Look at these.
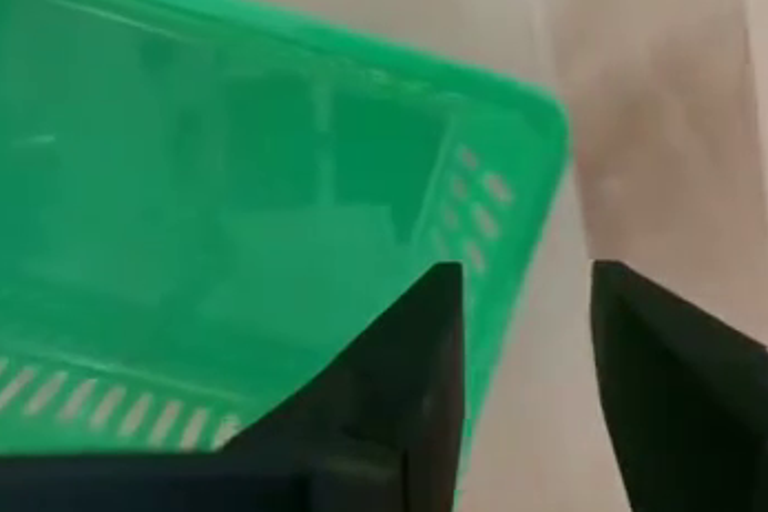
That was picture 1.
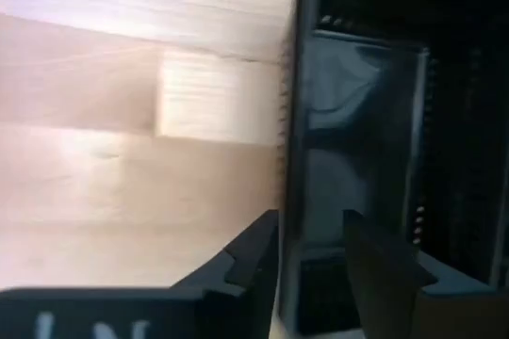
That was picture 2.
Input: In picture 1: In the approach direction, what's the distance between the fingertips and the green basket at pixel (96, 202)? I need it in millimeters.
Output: 63
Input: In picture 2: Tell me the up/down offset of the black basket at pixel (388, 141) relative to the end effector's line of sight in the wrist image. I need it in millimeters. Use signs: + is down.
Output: -5
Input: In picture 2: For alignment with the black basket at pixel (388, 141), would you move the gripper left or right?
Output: right
